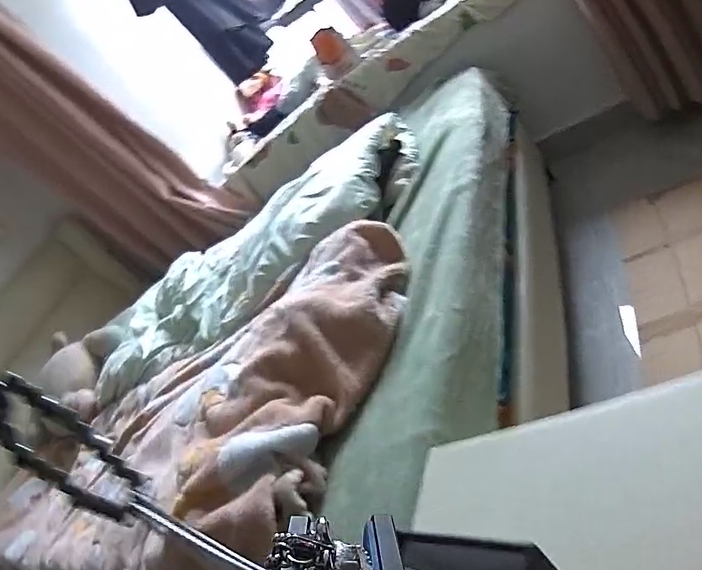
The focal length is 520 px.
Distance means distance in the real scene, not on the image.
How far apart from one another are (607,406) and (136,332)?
146.9cm

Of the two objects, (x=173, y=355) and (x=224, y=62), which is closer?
(x=173, y=355)

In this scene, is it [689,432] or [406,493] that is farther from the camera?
[406,493]

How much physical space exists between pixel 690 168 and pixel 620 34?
16.80 inches

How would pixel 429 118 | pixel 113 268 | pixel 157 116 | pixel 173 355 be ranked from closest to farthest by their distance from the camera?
pixel 173 355 < pixel 429 118 < pixel 157 116 < pixel 113 268

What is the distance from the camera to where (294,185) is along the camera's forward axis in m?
1.161

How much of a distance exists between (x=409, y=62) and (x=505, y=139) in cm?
60.4

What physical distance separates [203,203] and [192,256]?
1.814ft

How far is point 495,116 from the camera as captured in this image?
4.007 feet

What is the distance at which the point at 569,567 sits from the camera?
254 millimetres

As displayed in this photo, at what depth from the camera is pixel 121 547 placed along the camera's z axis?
21.44 inches

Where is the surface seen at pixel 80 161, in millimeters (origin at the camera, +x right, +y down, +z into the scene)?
(-1160, -596, 2020)

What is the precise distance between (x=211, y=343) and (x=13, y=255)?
1.761 meters

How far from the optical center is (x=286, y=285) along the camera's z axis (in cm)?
93.0

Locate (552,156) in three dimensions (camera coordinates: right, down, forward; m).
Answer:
(0.684, -0.467, 1.662)

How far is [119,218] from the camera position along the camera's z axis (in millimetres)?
2212

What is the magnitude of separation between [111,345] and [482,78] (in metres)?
1.381

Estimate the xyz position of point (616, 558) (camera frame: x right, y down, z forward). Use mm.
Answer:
(156, 147, 237)

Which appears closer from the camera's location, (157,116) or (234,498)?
(234,498)

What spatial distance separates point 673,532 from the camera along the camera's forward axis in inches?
8.85

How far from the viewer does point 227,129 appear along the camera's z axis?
2435 mm

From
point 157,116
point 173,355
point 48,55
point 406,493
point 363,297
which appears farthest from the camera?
point 157,116

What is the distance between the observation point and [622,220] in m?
1.212
